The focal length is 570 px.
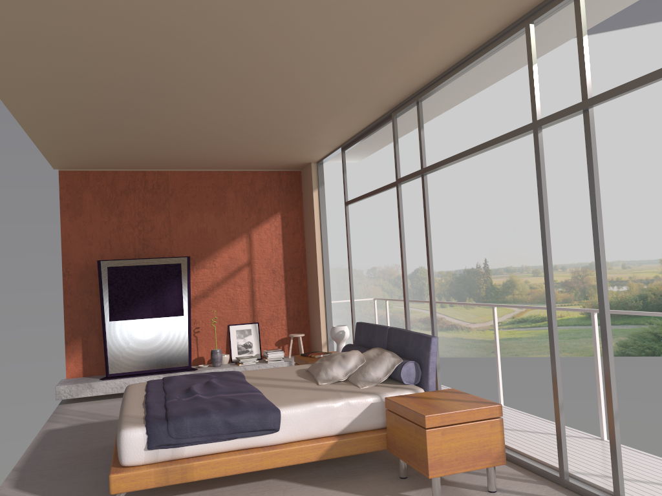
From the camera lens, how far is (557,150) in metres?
23.1

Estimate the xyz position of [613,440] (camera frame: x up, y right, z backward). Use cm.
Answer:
(-113, 166, -337)

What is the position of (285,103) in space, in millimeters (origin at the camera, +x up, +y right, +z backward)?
(1402, -442, -5563)

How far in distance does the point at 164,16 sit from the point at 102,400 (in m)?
5.59

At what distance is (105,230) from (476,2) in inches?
244

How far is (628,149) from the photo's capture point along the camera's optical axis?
22.1 metres

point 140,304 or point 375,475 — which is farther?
point 140,304

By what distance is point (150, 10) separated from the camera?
3512 mm

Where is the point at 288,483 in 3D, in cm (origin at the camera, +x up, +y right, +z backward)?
(-169, -30, -411)

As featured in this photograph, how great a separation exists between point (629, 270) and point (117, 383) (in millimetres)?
20396

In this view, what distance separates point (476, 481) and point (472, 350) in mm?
20966

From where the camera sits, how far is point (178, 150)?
23.7 feet

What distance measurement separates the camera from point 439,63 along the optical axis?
4724 mm

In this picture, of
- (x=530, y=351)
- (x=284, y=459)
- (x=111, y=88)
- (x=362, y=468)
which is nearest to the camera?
(x=284, y=459)

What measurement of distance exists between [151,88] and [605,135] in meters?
21.6

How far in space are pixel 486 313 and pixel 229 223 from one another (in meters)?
17.5

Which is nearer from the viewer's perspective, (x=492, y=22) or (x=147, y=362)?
(x=492, y=22)

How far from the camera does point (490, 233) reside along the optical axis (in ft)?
78.6

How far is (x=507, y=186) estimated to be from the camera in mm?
23749

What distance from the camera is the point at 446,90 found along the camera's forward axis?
5.45 m

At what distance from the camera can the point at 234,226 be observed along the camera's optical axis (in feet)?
28.4

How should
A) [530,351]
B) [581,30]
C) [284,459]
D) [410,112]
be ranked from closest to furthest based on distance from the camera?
[581,30]
[284,459]
[410,112]
[530,351]

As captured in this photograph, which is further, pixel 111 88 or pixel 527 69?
pixel 527 69
